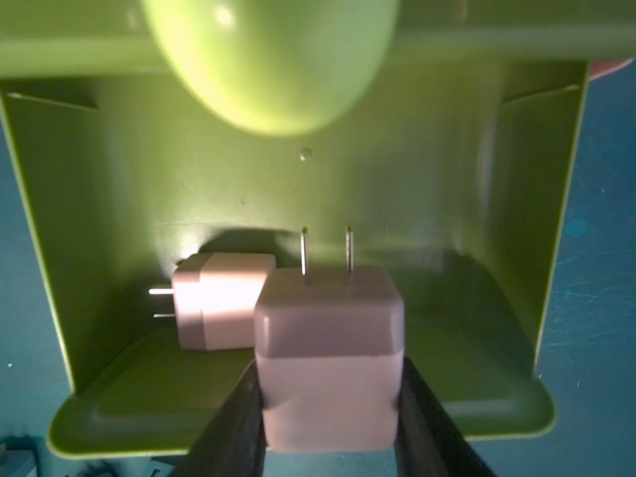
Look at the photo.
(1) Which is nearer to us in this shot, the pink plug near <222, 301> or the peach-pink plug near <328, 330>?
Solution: The peach-pink plug
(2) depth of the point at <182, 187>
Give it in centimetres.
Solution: 14 centimetres
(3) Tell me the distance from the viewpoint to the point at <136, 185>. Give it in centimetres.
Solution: 14 centimetres
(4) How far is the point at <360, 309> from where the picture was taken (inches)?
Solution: 3 inches
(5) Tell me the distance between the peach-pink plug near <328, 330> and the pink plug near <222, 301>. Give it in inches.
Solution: 3 inches
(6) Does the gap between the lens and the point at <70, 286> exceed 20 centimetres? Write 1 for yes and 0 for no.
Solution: 0
